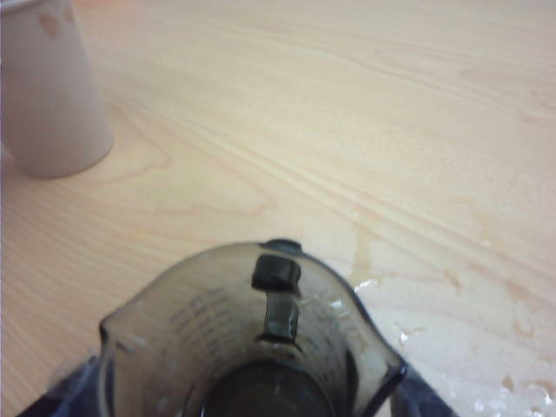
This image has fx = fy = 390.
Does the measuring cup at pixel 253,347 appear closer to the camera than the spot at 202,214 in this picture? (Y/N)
Y
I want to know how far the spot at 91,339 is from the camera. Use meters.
That's 0.155 meters.
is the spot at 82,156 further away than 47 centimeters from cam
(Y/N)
N
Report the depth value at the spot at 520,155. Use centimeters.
21.9 centimeters, roughly.
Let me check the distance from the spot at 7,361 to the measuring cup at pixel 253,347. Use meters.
Roughly 0.096 meters.
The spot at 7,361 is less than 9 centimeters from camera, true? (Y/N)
N
